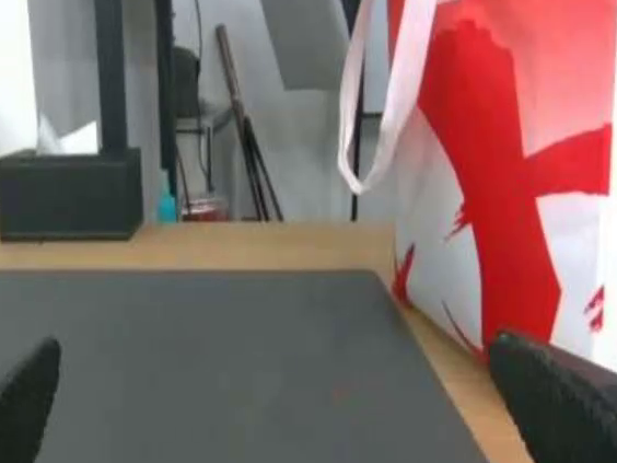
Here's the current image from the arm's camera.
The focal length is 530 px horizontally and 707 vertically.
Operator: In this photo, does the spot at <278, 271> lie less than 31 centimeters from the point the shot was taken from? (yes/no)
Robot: no
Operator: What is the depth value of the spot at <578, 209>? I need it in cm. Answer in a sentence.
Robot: In camera coordinates, the spot at <578, 209> has a depth of 34.7 centimeters.
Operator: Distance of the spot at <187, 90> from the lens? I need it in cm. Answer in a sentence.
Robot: Relative to the camera, the spot at <187, 90> sits at a depth of 197.5 centimeters.
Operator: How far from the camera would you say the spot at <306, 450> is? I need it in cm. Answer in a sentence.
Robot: The spot at <306, 450> lies at roughly 34.1 centimeters from the camera.
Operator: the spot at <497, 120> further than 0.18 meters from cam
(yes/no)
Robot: yes
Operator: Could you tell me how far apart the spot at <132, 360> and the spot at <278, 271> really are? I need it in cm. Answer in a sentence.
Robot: The actual distance between the spot at <132, 360> and the spot at <278, 271> is close to 26.2 centimeters.
